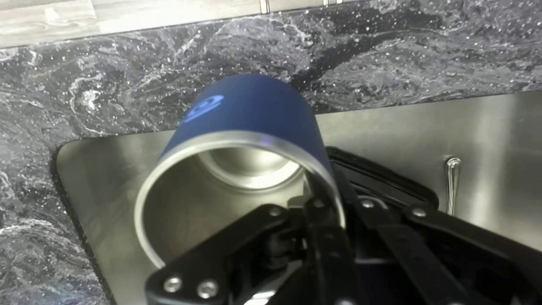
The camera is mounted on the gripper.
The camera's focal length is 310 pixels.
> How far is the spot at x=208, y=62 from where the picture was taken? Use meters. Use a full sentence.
In this image, the depth of the spot at x=208, y=62 is roughly 0.269 meters.
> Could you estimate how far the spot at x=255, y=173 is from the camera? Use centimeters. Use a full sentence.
In this image, the depth of the spot at x=255, y=173 is roughly 22.7 centimeters.
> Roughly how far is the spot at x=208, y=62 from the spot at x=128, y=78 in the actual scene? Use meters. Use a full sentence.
The segment joining the spot at x=208, y=62 and the spot at x=128, y=78 has a length of 0.074 meters.
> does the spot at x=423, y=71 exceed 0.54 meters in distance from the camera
No
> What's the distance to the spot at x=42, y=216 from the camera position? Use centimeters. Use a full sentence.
From the lens, the spot at x=42, y=216 is about 34.5 centimeters away.
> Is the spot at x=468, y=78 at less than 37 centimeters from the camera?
Yes
